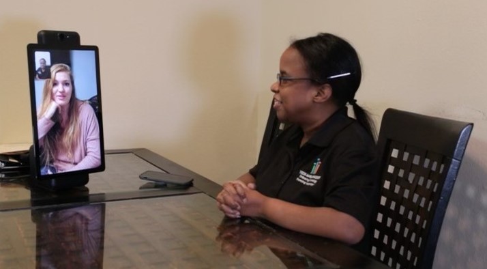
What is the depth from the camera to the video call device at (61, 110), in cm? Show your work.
Opposite edges: (64, 30), (68, 189)
True span parallel to the image plane ≈ 38.4 cm
Apparent span = √((68 − 64)² + (189 − 30)²) = 159 px
Focal length ≈ 570 px
Depth = focal length × true span ÷ apparent span = 570 × 38.4 ÷ 159 = 137.7 cm
